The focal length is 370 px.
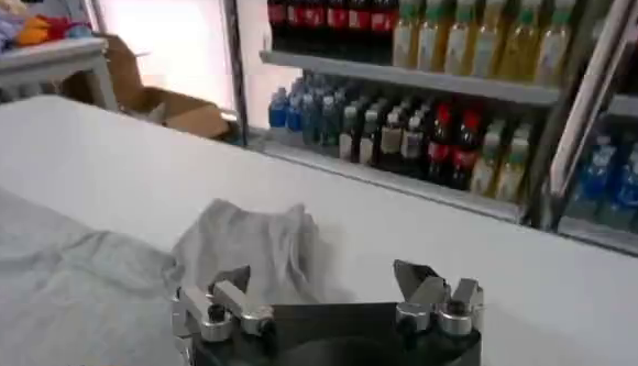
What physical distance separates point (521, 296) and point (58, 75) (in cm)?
126.0

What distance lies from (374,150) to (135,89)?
1956 millimetres

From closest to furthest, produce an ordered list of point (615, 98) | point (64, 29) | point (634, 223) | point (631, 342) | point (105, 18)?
point (631, 342), point (615, 98), point (634, 223), point (64, 29), point (105, 18)

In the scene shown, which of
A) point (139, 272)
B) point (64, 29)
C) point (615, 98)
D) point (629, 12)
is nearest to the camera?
point (139, 272)

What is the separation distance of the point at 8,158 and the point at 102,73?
846 millimetres

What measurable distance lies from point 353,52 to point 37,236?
999 mm

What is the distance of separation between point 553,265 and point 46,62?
4.078ft

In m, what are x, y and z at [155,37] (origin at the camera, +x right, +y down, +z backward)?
(-1.061, -0.940, -2.371)

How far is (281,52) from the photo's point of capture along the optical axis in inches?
48.75

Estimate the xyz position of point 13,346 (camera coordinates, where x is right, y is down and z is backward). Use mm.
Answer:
(-185, 99, -213)

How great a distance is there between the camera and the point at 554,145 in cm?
86.7

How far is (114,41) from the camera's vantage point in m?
2.336

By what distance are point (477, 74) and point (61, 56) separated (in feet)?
3.746

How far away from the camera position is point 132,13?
2.378 m

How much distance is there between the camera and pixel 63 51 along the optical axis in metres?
1.014

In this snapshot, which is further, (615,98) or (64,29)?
(64,29)

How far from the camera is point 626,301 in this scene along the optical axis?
244 millimetres

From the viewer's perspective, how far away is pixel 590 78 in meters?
0.754

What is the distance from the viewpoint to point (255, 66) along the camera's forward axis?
2.040 meters

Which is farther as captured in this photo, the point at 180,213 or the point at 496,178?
the point at 496,178

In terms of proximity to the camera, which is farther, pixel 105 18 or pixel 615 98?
pixel 105 18

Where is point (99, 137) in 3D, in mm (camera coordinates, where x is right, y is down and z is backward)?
(-292, -60, -481)

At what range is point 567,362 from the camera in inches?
8.08
